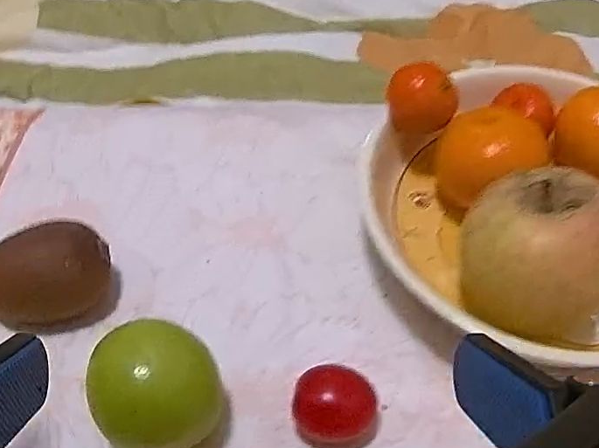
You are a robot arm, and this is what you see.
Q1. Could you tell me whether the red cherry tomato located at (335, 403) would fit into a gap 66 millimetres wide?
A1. Yes.

